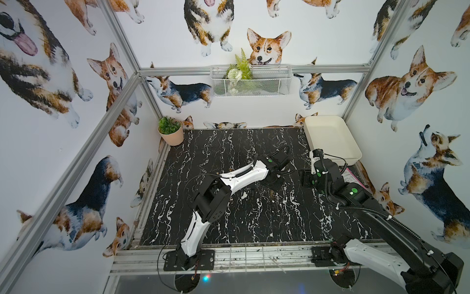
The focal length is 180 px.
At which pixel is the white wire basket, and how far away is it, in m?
(275, 80), 0.855 m
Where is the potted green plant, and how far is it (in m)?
(170, 128), 1.047 m
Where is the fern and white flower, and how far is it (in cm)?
(241, 71), 83.1 cm
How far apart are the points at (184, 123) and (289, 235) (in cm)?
92.1
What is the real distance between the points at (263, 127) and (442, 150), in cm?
87.1
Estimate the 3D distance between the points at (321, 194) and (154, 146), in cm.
102.9
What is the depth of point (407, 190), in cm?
77.6
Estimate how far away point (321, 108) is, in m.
1.162
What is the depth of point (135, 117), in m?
0.926
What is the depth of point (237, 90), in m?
0.908
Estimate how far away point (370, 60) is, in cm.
93.4
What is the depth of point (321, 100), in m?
1.123
